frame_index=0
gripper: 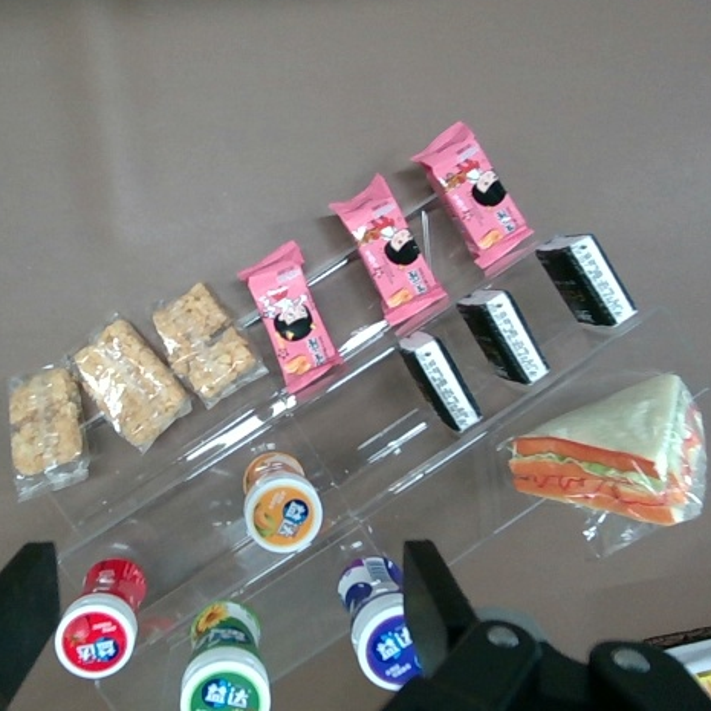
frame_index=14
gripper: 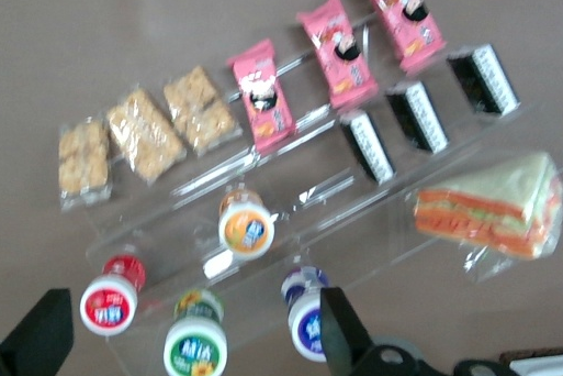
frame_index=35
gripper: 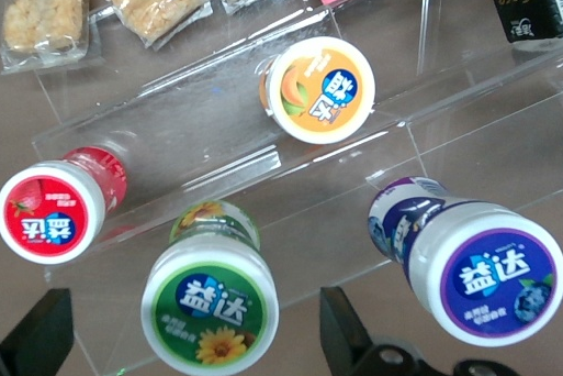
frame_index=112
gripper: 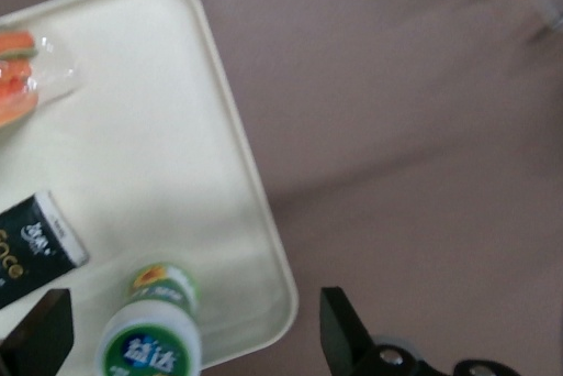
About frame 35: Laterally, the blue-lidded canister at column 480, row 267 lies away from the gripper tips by 0.108 m right.
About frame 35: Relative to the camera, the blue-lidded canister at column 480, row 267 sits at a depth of 0.163 m.
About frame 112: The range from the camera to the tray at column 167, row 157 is 0.290 m.
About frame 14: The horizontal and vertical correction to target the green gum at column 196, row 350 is 0.017 m left and 0.147 m down.
